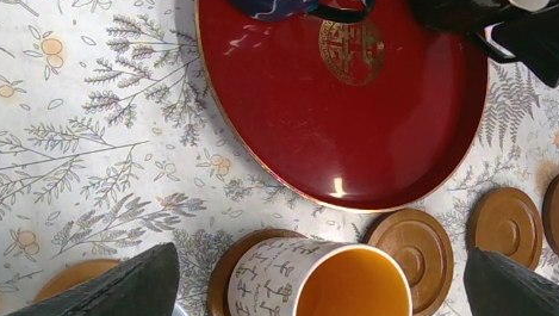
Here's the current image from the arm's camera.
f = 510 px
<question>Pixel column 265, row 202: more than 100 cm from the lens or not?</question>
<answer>no</answer>
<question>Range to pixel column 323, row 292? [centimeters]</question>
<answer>38.4 cm</answer>
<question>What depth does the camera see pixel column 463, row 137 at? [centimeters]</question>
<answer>49.9 cm</answer>
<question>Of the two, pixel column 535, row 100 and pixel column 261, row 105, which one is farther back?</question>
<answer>pixel column 535, row 100</answer>
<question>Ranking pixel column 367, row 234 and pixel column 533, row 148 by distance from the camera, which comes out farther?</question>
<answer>pixel column 533, row 148</answer>
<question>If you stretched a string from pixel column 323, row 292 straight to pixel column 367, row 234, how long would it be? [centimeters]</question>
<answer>9.4 cm</answer>
